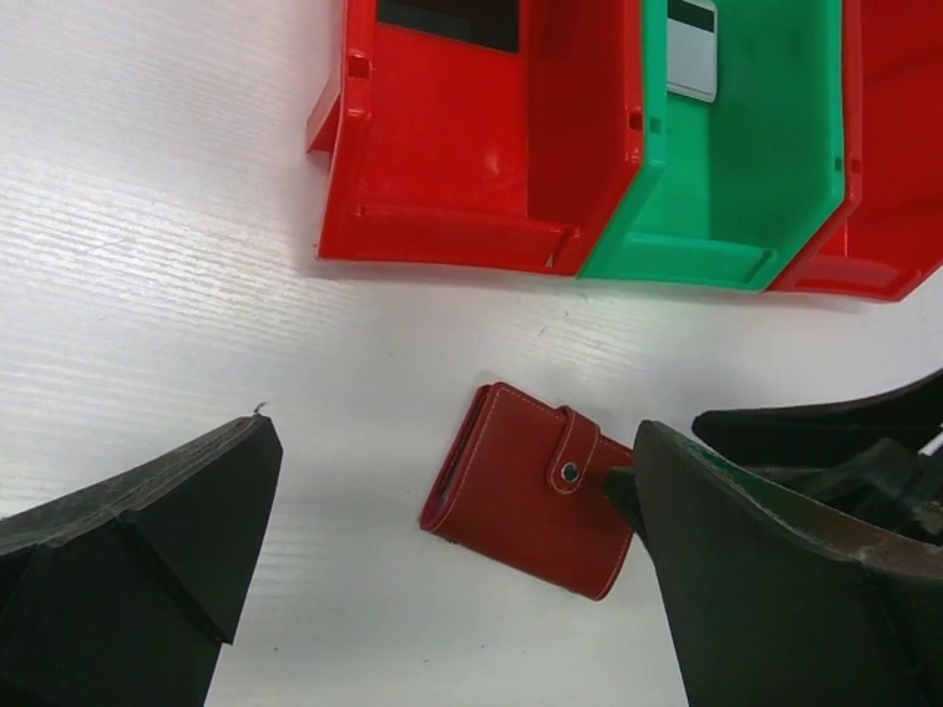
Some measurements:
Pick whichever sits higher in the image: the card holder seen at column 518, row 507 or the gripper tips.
The gripper tips
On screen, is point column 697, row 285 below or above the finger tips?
Above
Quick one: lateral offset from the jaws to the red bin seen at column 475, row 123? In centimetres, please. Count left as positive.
-0.3
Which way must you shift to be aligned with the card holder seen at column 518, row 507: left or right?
right
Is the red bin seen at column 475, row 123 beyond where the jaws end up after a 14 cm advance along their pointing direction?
Yes
